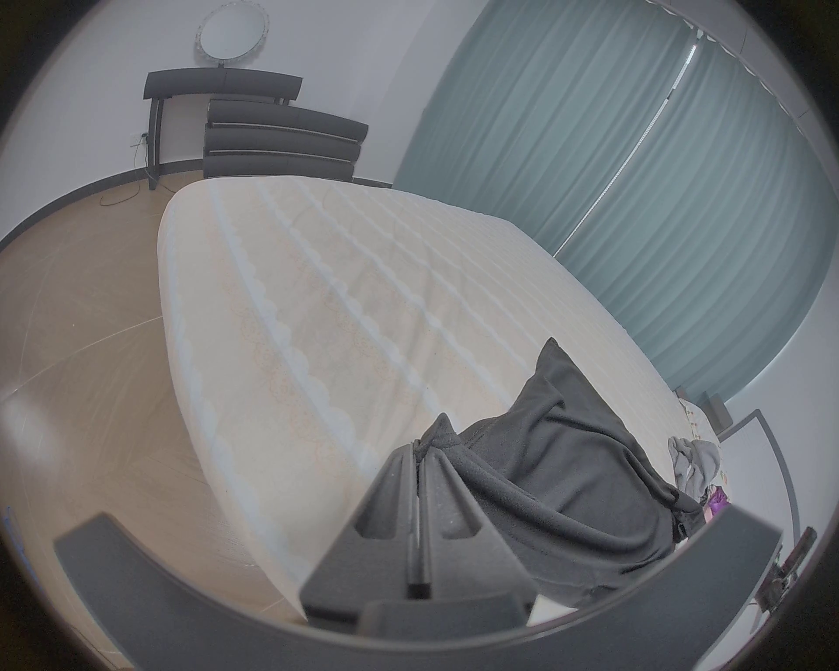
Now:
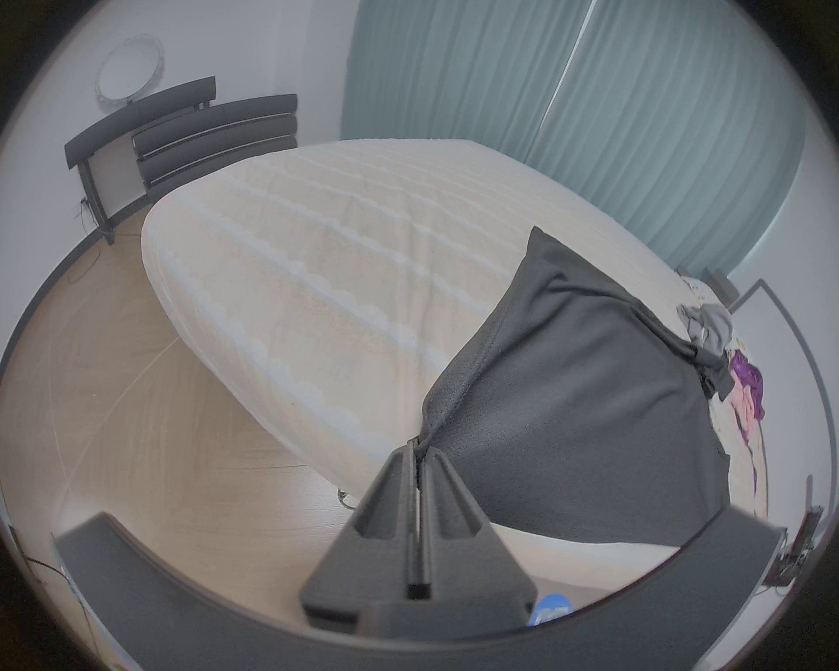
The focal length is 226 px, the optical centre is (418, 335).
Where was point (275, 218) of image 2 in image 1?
[285, 259]
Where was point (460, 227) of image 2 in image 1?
[473, 328]
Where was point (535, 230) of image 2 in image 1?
[550, 342]
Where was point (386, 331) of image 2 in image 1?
[349, 449]
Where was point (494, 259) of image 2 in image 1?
[497, 376]
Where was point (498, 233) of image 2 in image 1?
[511, 342]
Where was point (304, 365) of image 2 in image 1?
[249, 458]
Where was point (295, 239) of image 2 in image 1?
[293, 294]
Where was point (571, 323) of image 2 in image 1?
[557, 471]
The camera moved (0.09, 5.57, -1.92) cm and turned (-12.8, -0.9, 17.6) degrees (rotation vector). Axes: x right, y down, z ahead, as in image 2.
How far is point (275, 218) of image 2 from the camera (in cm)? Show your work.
Match in image 1: (285, 259)
Lens distortion: too large to triangulate
Depth ≈ 21.9 cm
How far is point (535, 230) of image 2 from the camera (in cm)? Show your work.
Match in image 1: (550, 342)
Lens distortion: too large to triangulate
Depth ≈ 32.8 cm
